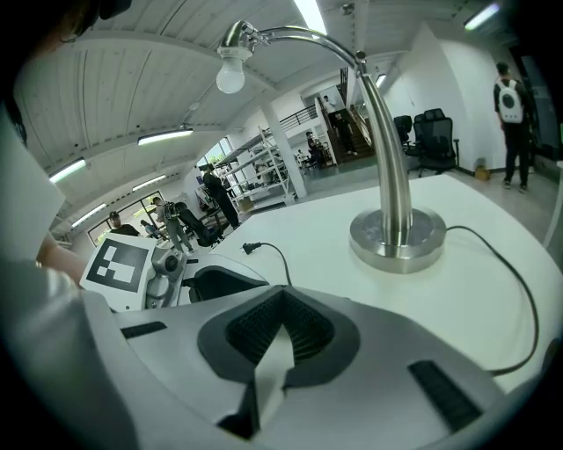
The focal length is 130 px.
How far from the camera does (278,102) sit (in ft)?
13.369

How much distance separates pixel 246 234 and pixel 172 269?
0.339m

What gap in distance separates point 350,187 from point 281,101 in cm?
436.0

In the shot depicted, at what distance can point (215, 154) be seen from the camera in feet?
14.797

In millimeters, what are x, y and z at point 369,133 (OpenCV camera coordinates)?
(2944, -3025, 3569)

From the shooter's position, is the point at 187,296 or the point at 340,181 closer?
the point at 187,296

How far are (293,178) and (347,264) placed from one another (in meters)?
3.310

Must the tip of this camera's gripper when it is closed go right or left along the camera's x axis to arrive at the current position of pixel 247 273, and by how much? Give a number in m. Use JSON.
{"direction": "left", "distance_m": 0.038}

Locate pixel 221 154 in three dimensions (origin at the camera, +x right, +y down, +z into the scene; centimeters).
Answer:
(-237.3, -260.1, 454.0)

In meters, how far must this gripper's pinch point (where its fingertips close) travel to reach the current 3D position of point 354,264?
0.131

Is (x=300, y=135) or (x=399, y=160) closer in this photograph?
(x=399, y=160)

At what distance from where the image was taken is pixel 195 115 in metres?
2.191

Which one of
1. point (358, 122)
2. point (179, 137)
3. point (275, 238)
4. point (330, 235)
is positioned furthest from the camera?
point (358, 122)

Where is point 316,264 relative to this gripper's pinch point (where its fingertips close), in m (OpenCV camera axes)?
(0.061, 0.018, 0.100)

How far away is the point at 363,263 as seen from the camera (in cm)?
16.8

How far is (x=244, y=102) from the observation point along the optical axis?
2.591 meters

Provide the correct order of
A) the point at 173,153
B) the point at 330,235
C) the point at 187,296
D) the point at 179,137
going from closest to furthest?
1. the point at 187,296
2. the point at 330,235
3. the point at 179,137
4. the point at 173,153

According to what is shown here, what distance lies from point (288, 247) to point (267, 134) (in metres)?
3.473

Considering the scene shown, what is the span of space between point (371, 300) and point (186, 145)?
489.2 centimetres

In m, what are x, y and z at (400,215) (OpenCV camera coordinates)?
(0.161, -0.008, 0.147)

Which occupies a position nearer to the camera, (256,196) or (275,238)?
(275,238)

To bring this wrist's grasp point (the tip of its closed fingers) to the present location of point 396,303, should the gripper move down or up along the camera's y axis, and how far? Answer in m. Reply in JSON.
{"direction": "down", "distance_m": 0.035}

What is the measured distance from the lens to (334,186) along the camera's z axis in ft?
10.558

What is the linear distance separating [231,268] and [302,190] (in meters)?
3.360

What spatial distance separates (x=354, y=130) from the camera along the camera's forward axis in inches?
158.41

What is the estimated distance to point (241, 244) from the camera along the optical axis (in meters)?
0.398

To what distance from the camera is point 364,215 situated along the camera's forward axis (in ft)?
0.737
